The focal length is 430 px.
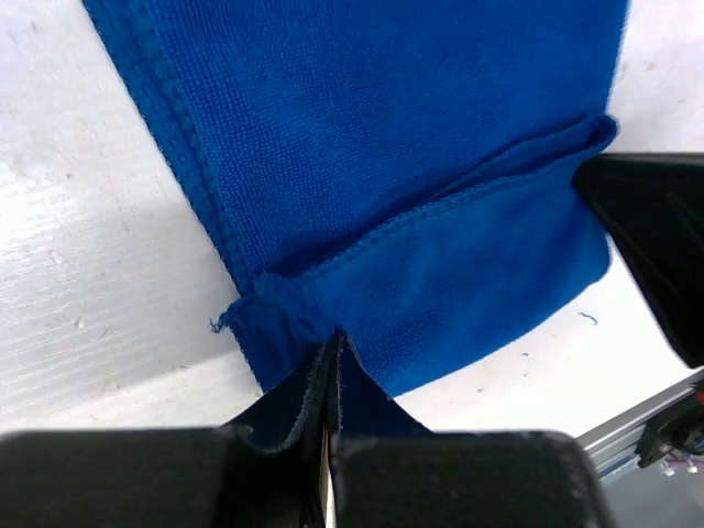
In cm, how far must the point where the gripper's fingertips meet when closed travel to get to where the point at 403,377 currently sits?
4.1

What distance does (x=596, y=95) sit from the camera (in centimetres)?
15.7

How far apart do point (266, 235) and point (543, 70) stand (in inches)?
4.21

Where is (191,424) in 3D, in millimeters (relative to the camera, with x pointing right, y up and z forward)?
(-63, -59, 160)

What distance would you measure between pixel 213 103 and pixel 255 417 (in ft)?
0.25

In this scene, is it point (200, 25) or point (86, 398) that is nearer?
point (200, 25)

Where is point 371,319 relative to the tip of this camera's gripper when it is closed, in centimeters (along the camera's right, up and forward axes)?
(1.3, 0.6, 0.6)

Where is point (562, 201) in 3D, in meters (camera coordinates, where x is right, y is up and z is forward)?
(0.080, 0.026, 0.168)

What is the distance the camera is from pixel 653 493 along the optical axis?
0.49 meters

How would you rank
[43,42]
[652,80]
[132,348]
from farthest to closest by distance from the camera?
1. [652,80]
2. [132,348]
3. [43,42]

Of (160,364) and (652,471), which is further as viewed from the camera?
(652,471)

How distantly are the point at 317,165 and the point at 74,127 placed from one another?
61 millimetres

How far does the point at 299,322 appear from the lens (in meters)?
0.14

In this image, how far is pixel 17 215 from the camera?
0.339 feet

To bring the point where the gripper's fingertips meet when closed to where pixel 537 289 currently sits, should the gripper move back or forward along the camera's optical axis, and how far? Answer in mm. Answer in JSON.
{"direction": "forward", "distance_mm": 37}

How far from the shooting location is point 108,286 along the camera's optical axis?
4.77 inches

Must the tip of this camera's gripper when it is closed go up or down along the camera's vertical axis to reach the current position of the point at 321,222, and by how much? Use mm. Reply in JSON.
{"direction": "up", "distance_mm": 39}

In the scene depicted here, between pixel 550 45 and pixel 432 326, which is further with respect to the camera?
pixel 432 326

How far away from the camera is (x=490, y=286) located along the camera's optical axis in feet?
0.57

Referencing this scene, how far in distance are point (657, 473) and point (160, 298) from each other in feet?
1.78

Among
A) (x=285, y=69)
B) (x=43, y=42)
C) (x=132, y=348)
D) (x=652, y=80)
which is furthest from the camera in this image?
(x=652, y=80)

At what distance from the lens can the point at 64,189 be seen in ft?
0.34

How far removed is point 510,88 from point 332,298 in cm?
9.1

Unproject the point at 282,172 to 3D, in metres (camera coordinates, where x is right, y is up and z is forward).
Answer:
(-0.022, 0.028, 0.124)

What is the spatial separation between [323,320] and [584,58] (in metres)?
0.13

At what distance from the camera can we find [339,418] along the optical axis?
0.261 ft

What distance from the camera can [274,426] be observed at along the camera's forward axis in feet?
0.25
